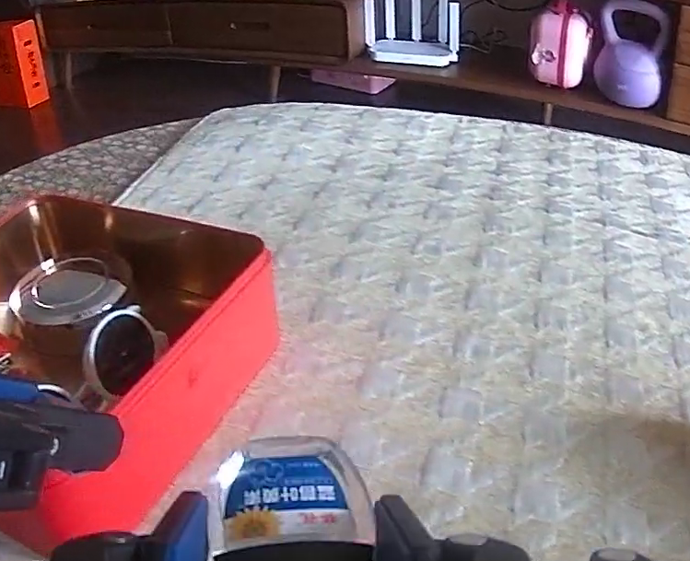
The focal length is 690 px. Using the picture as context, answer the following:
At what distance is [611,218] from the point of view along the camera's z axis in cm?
49.5

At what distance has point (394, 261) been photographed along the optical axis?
453 mm

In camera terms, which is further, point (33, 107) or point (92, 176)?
point (33, 107)

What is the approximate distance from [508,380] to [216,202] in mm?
275

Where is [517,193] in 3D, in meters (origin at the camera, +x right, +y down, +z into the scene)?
(0.135, -0.069, 0.524)

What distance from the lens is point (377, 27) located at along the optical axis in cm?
186.1

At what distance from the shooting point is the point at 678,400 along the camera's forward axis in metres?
0.342

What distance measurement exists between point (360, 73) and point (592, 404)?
161.8cm

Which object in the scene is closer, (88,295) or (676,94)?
(88,295)

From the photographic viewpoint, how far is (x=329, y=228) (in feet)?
1.599

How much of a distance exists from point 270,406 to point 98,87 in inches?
87.54

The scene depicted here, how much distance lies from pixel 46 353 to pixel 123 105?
188.1 centimetres

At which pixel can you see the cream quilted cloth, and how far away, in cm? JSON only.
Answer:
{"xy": [494, 292], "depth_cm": 42.1}

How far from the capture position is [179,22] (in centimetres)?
194.0

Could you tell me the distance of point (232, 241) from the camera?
36.9 centimetres

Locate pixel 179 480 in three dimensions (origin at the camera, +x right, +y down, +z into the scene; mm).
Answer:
(-77, 93, 306)

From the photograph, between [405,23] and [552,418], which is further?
[405,23]

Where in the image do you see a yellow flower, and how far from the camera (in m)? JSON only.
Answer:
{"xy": [251, 525], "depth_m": 0.133}

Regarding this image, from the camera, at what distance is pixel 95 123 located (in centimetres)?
198.1
